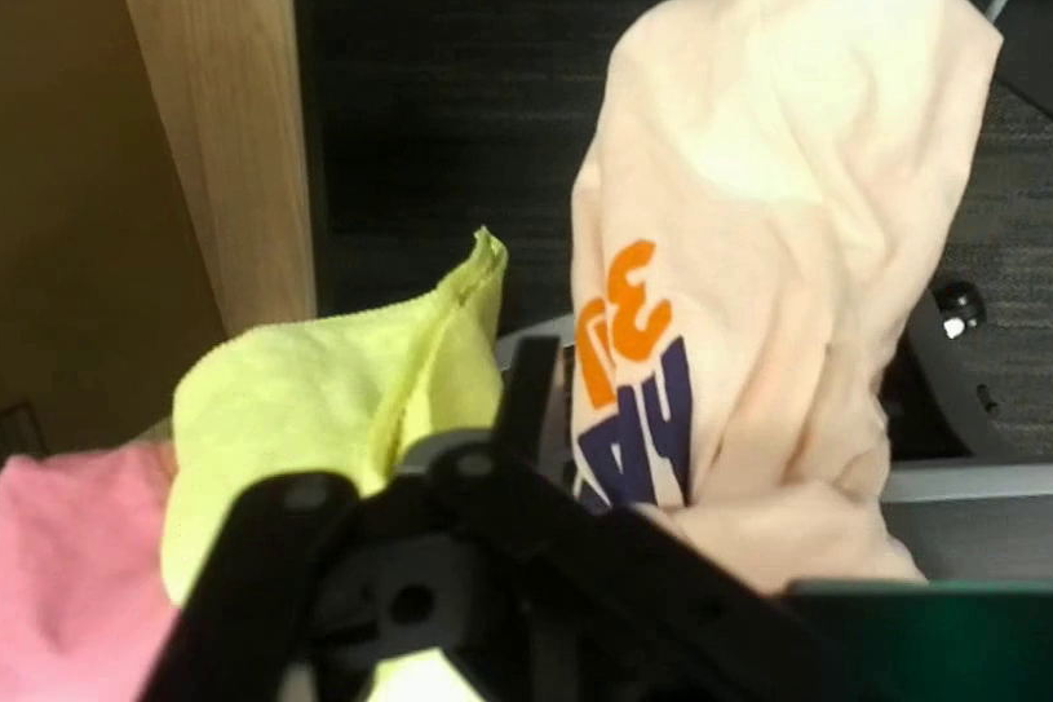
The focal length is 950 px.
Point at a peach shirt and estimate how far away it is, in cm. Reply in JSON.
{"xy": [764, 159], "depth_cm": 33.2}
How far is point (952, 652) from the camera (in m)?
0.087
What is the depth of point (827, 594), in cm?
9.8
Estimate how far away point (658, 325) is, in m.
0.278
